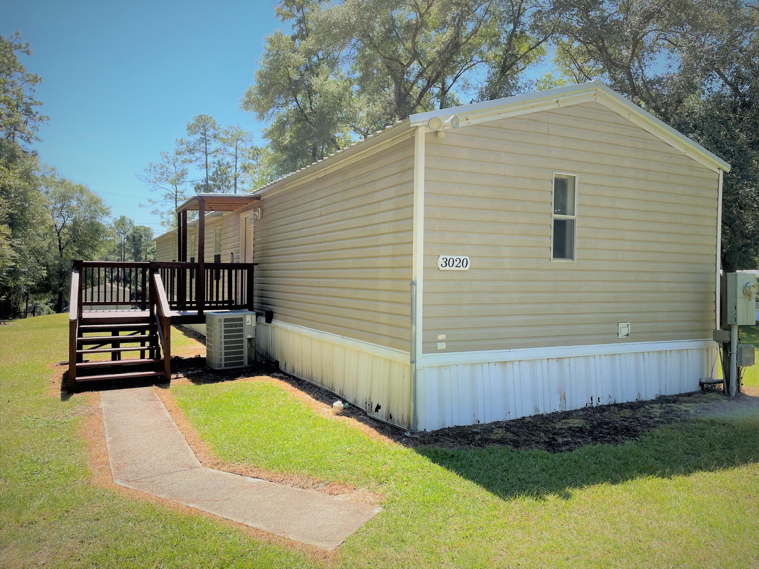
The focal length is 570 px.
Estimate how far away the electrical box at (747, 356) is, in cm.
759.9
